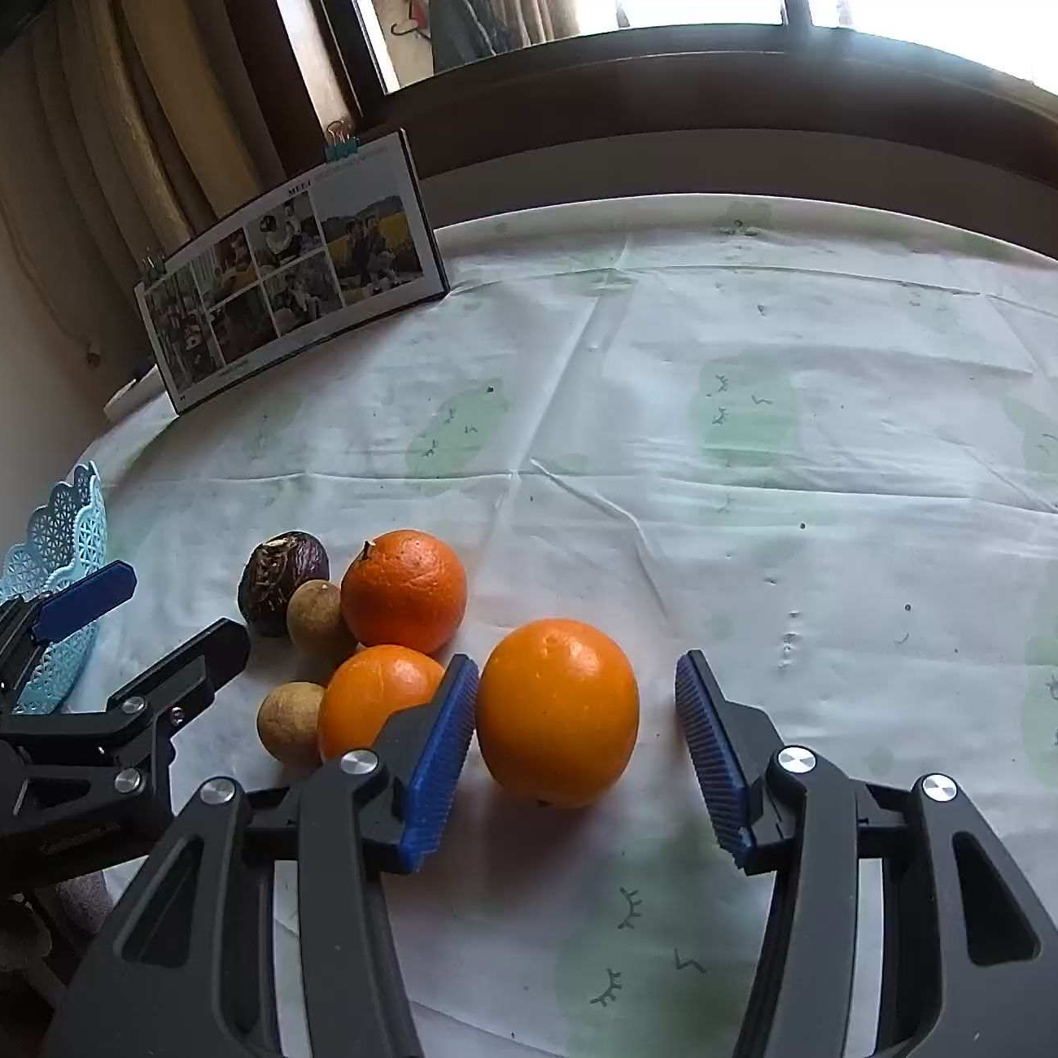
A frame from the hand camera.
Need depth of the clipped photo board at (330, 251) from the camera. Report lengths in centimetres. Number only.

30

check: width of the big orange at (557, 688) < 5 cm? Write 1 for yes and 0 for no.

1

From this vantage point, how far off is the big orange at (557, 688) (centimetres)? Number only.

10

